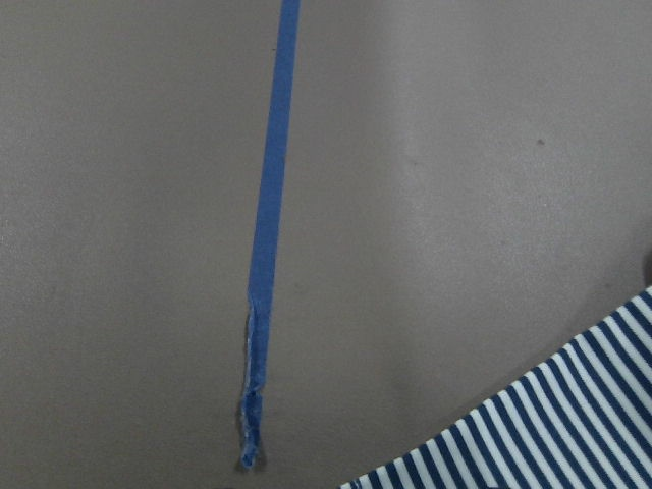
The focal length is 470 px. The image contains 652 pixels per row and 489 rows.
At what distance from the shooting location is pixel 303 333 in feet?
0.584

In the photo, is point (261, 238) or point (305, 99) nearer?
point (261, 238)

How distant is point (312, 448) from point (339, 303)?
5.3 centimetres

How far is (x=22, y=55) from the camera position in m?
0.240

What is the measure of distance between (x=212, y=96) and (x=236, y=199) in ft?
0.198

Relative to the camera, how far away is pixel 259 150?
215 millimetres

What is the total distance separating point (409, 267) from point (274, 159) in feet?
0.253

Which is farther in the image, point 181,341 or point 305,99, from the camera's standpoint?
point 305,99

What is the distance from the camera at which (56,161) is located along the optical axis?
0.211 meters

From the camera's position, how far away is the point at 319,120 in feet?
0.730

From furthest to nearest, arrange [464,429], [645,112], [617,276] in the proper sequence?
[645,112] → [617,276] → [464,429]

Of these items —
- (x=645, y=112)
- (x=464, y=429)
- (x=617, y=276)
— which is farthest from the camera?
(x=645, y=112)

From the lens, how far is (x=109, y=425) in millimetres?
163

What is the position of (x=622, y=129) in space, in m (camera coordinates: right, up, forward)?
(0.139, 0.055, 0.222)

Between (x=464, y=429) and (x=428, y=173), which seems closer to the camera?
(x=464, y=429)

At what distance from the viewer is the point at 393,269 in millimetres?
190

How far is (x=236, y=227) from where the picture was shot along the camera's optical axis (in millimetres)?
197

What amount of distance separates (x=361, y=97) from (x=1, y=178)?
166 mm

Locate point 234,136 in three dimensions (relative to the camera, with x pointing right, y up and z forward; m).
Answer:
(-0.042, 0.051, 0.218)

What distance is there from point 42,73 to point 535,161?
241mm

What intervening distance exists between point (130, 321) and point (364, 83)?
0.153 m

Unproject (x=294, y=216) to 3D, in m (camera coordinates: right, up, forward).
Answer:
(-0.013, 0.013, 0.200)

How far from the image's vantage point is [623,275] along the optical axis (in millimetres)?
189
